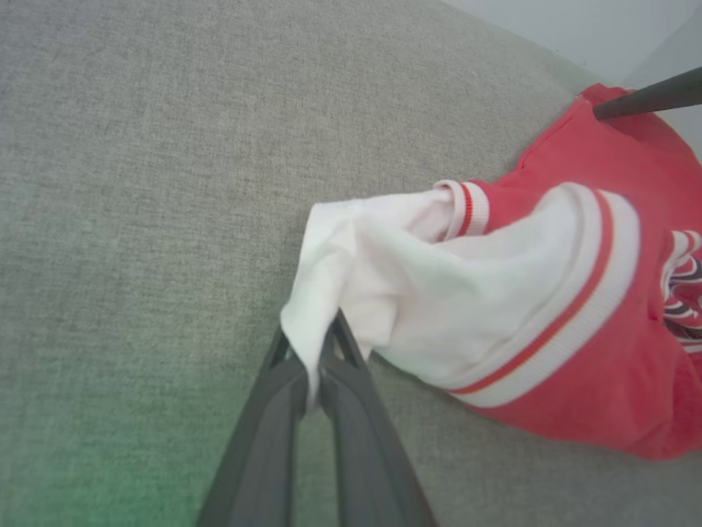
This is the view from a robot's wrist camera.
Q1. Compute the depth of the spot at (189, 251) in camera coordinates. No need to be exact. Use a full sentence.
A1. From the viewpoint of this photo, the spot at (189, 251) is 109 mm away.

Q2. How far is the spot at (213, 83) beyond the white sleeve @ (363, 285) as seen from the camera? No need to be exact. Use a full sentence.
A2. In this image, the spot at (213, 83) is behind the white sleeve @ (363, 285) by roughly 37 mm.

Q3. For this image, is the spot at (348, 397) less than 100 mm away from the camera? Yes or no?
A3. Yes.

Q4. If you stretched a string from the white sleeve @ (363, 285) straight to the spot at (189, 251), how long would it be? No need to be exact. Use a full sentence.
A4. Taking depth into account, the white sleeve @ (363, 285) and the spot at (189, 251) are 55 mm apart.

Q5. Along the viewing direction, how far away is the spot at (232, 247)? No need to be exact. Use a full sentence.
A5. In this image, the depth of the spot at (232, 247) is roughly 115 mm.

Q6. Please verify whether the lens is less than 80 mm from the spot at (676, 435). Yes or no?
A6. No.

